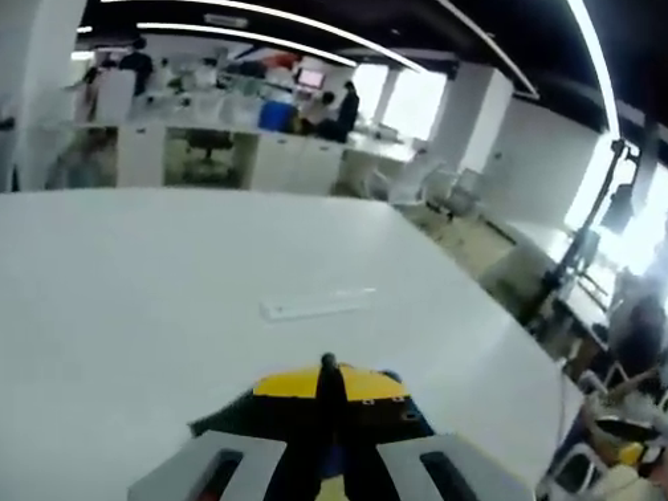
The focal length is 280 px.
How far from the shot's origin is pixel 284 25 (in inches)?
194.19

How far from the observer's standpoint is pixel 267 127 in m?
2.224

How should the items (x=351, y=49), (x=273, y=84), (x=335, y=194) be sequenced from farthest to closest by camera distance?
(x=273, y=84), (x=351, y=49), (x=335, y=194)

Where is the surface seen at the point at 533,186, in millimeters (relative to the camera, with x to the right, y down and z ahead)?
(3500, -1114, 3930)

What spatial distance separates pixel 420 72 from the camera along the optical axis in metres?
5.737

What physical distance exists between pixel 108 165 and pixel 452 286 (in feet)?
11.209

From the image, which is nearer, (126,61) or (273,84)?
(126,61)

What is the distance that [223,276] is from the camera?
57.6 cm

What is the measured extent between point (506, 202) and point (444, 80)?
10.464 ft

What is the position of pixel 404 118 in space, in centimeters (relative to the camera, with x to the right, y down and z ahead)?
(180.3, -332.0, 639.7)

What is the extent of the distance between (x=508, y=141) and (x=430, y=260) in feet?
15.929

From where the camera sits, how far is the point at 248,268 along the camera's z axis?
628 millimetres

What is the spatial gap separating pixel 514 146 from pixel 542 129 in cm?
68.3

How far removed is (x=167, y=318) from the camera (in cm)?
43.2

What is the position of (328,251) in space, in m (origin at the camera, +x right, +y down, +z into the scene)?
(-0.017, 0.002, 0.792)

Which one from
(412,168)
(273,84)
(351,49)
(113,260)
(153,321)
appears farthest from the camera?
(273,84)

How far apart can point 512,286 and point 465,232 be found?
77.22 inches

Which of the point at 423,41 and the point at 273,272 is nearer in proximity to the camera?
the point at 273,272

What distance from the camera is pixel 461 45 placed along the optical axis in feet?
10.745

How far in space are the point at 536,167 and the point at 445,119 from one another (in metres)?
1.854

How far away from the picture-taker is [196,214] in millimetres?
754

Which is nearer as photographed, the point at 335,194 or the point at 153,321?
the point at 153,321

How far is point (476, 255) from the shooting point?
11.107ft
